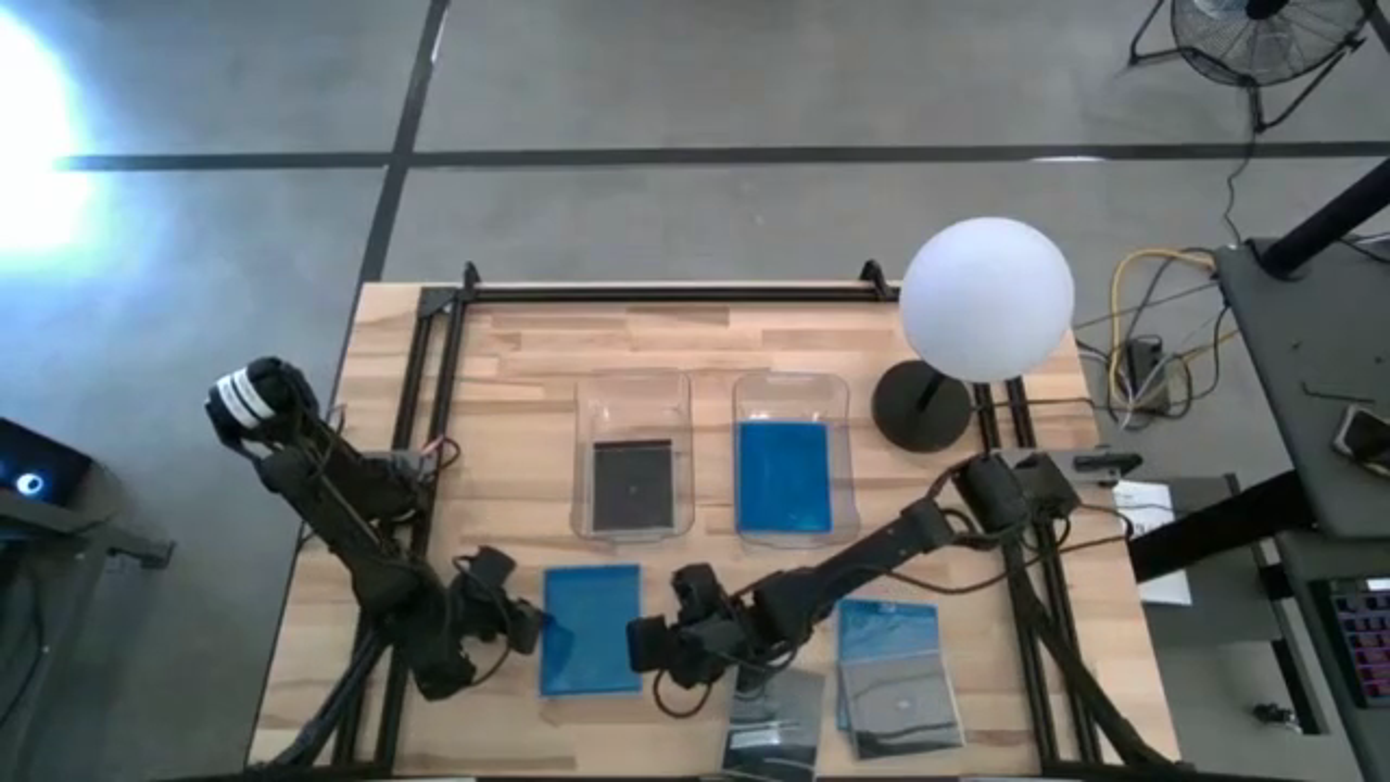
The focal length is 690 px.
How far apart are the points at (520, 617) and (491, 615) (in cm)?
5.1
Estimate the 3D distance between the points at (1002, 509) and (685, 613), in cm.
38.9
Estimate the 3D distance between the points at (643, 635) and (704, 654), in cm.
11.7
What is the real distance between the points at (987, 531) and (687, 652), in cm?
33.4
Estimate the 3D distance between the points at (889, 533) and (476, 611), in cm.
50.8
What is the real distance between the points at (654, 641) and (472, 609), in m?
0.230
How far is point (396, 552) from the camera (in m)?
0.760
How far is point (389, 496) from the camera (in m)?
0.893
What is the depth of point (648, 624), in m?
0.820
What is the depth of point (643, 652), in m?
0.806
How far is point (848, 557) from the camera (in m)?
0.713
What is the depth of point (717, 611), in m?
0.831
